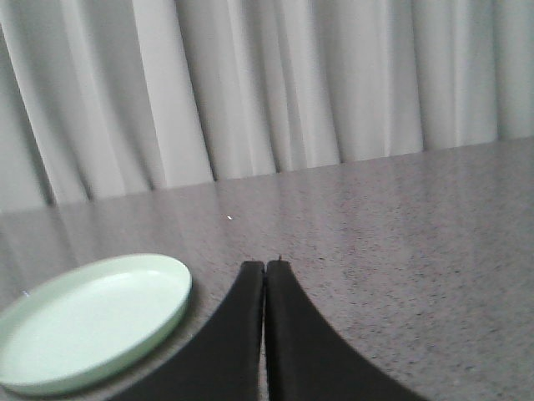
To get my fingers lined up with the round pale mint-green plate at (92, 321), which way and how far do I move sideways? Reply in plain English.
Answer: Should be 15.7 cm left.
how far ahead along the gripper direction is the round pale mint-green plate at (92, 321)
Reply in plain English.
Answer: 21.2 cm.
From the camera's perspective on the wrist, up or down to point at the round pale mint-green plate at (92, 321)? Reply in plain English.
Answer: Down, as the camera sees it.
